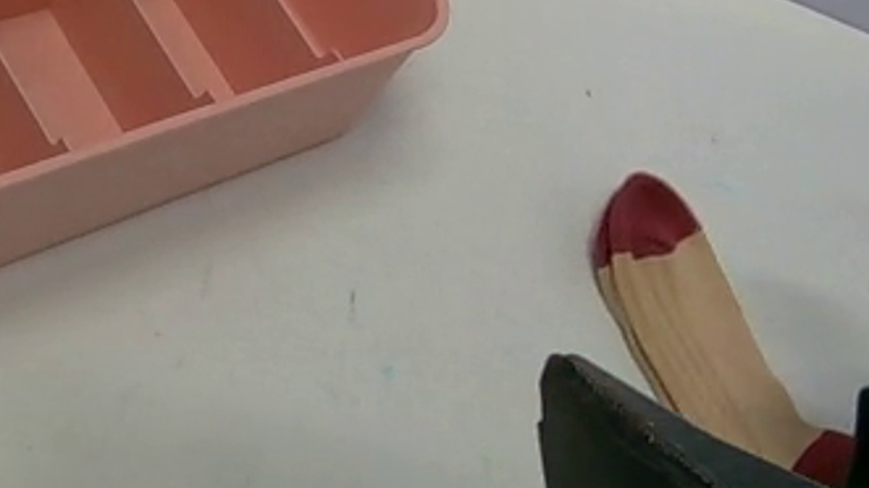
Input: Would moving the gripper 60 centimeters in its pointing direction leave it still before the pink compartment tray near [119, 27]? Answer yes or no.
Output: No.
Input: which way to nudge the arm for the pink compartment tray, left or right
Output: left
